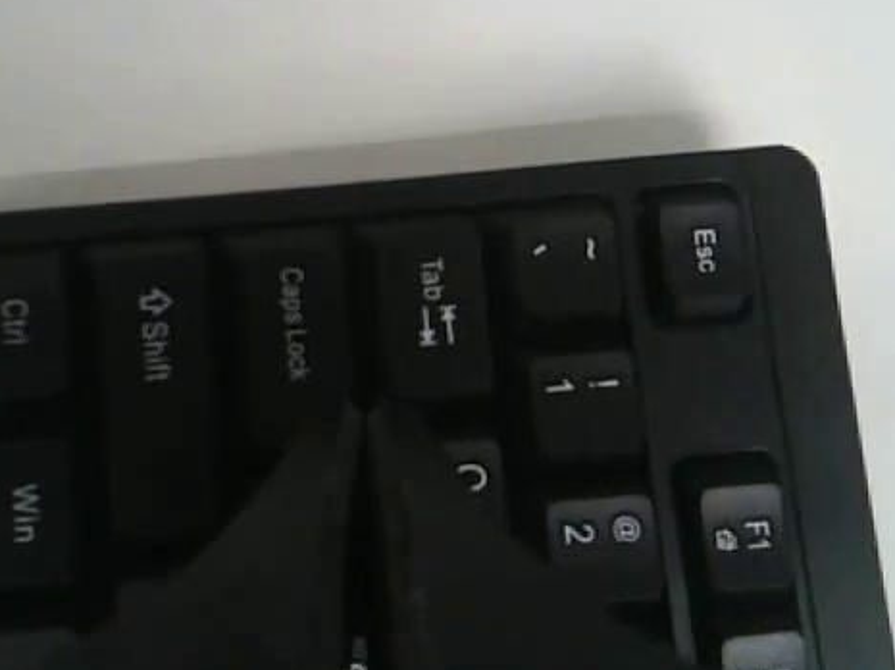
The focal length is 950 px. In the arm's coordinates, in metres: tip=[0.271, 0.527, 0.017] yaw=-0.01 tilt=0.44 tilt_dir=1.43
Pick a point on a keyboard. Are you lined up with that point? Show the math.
Keyboard: at (76, 382)
Where the gripper would land: (349, 490)
Error right in the picture ≈ -0.038 m
Error up in the picture ≈ 0.017 m
Picture right, in the arm's axes = (cos(yaw), sin(yaw)) = (cos(-0.01), sin(-0.01)) = (1.000, -0.010)
Picture up, in the arm's axes = (-sin(yaw), cos(yaw)) = (0.010, 1.000)
Move = error right × picture right + error up × picture up = -0.038 × (1.000, -0.010) + 0.017 × (0.010, 1.000) = (-0.038, 0.017) m
Goal = tip + move = (0.271, 0.527) + (-0.038, 0.017) = (0.233, 0.544) m
Length of the move = √((-0.038)² + 0.017²) = 0.042 m
Lined up (within 0.02 m)? 0.042 ≥ 0.02, so no
